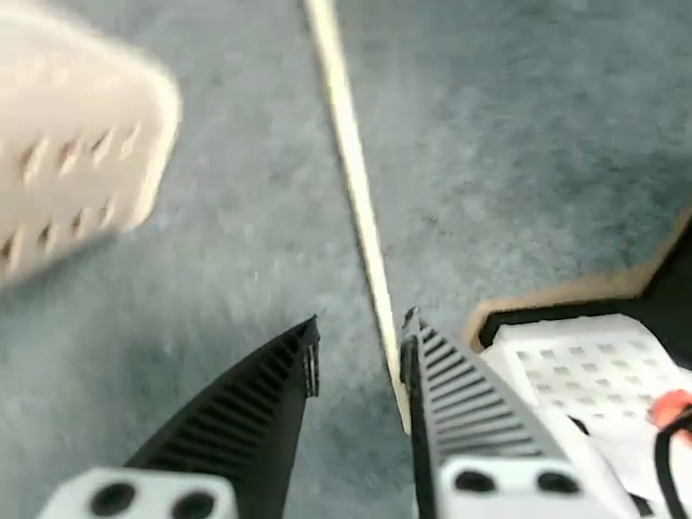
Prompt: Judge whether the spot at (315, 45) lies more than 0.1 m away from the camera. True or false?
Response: True

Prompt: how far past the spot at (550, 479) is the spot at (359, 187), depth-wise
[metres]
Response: 0.115

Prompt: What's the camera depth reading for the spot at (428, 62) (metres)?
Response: 0.177

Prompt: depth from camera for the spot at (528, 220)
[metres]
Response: 0.189

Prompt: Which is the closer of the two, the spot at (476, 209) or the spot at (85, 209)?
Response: spot at (85, 209)

